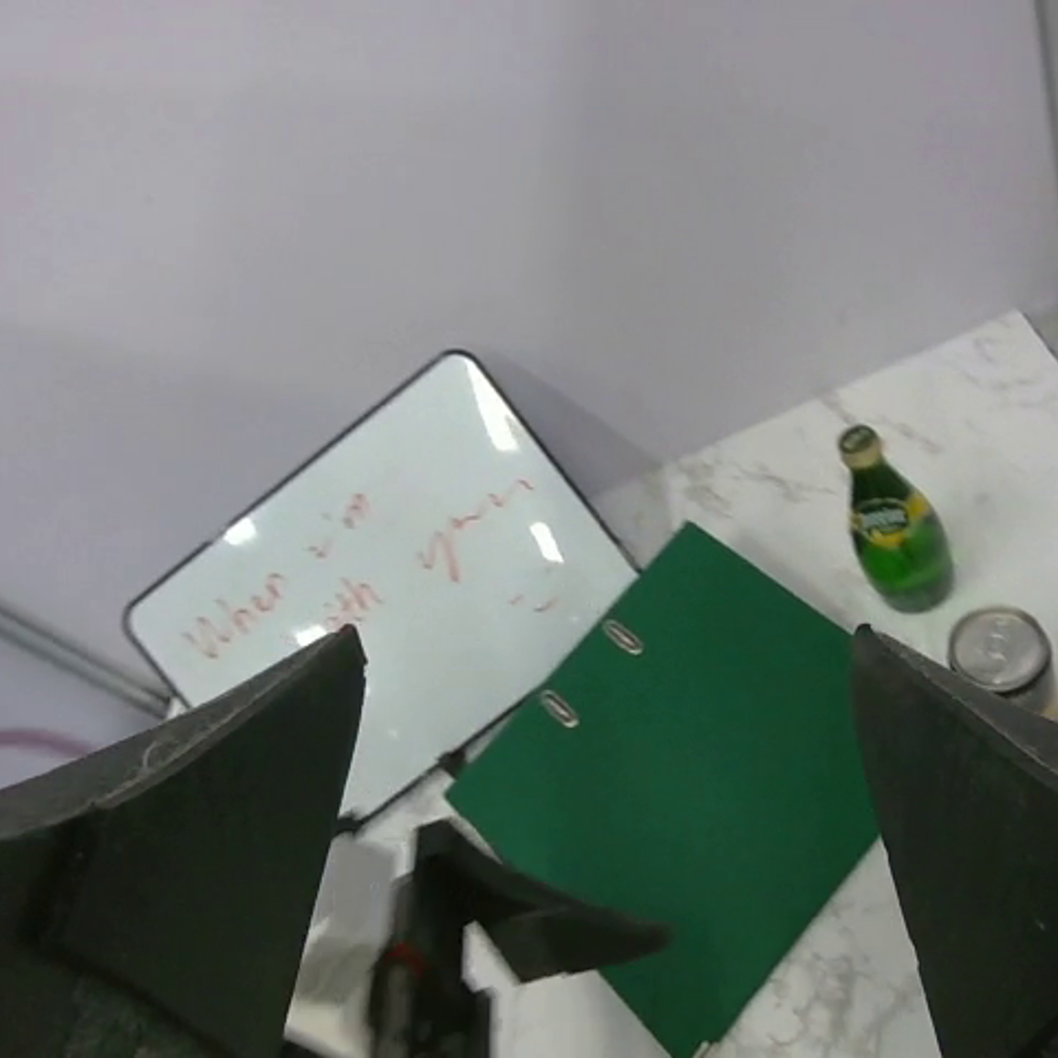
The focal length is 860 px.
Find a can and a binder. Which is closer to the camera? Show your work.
Can: pixel (1001, 651), depth ≈ 48.8 cm
Binder: pixel (677, 783), depth ≈ 66.0 cm
Depths: 48.8 < 66.0
Answer: can
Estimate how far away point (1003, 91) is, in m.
0.676
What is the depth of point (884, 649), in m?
0.131
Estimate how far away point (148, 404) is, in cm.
81.5
